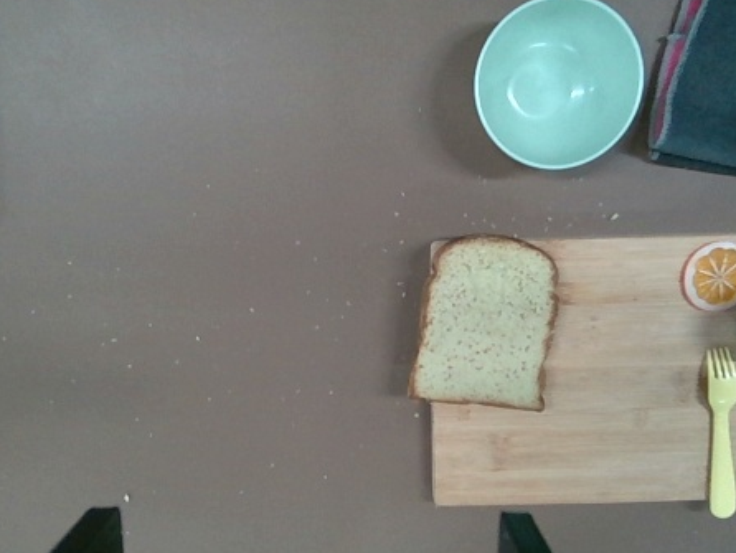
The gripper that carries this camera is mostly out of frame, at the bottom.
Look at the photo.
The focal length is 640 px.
Laterally, the darker bread slice @ (489, 304) lies away from the gripper tips by 4.7 in to the right.
In the camera picture, the vertical way to aim at the darker bread slice @ (489, 304) is up.
The forward offset of the darker bread slice @ (489, 304) from the gripper's fingertips along the gripper's pointing direction is 13.8 in.
